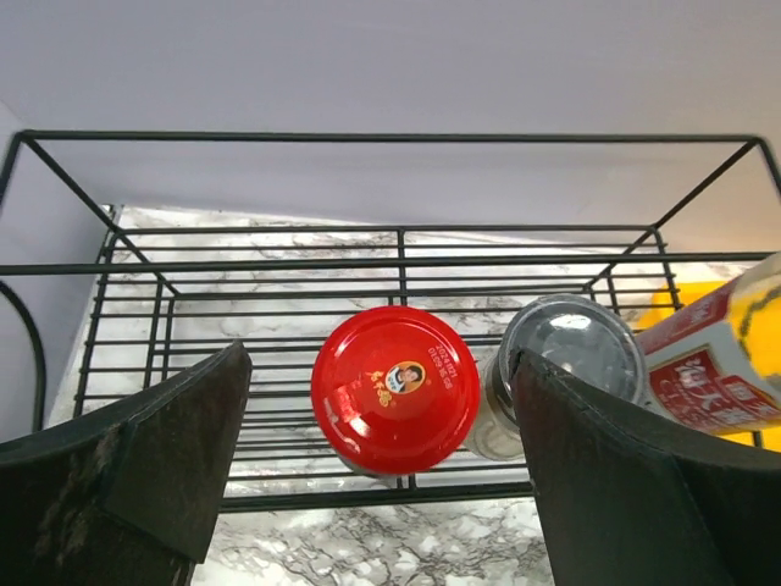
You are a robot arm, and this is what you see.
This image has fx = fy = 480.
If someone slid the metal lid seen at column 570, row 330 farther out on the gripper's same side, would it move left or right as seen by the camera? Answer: right
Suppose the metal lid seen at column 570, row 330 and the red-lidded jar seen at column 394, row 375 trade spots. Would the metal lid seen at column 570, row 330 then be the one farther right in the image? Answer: no
